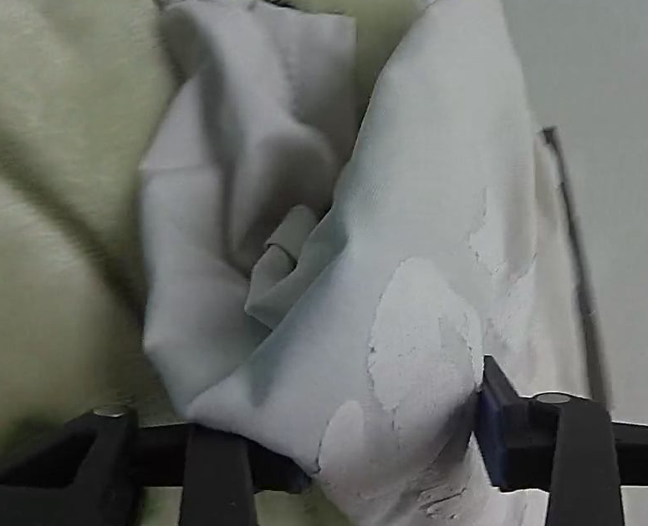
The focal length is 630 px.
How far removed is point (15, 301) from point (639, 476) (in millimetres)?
131

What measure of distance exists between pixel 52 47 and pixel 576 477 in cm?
15.7

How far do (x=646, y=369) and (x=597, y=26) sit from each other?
1.083ft

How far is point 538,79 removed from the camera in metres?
0.55

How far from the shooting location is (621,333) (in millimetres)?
485

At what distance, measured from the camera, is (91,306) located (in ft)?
0.46

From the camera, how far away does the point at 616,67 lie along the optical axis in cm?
52.1

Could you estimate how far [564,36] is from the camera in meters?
0.55

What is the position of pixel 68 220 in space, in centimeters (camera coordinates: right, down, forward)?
(-6.2, -1.0, 14.2)

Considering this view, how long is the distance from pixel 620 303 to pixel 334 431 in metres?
0.46

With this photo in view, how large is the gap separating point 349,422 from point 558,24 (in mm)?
566

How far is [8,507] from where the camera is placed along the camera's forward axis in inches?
2.69

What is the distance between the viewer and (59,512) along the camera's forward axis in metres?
0.07

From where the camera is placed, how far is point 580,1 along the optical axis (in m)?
0.55

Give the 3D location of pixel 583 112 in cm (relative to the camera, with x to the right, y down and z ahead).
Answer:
(23.7, -13.9, 53.0)

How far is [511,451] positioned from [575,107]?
1.676 ft

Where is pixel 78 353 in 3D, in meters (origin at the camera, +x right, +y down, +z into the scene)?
(-0.057, 0.021, 0.136)

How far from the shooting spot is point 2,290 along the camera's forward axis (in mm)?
129
